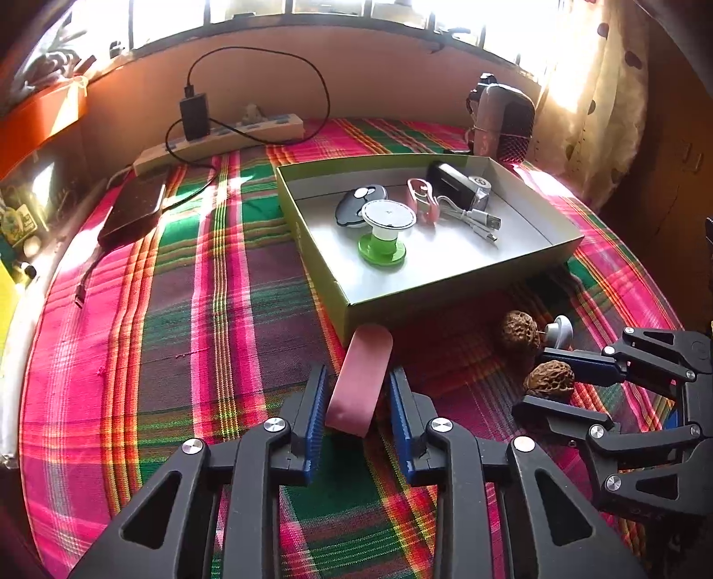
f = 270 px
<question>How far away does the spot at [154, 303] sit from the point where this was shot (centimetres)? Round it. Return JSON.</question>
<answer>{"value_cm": 15}</answer>
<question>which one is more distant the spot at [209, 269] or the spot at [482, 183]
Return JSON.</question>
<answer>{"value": "spot at [482, 183]"}</answer>
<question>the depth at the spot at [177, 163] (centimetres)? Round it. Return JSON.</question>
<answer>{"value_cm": 28}</answer>
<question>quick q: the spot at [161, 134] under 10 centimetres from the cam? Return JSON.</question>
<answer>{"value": false}</answer>
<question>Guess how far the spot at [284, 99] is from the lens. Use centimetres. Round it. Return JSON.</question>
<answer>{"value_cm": 37}</answer>
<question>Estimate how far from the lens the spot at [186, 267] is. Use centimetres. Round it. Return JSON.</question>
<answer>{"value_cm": 17}</answer>
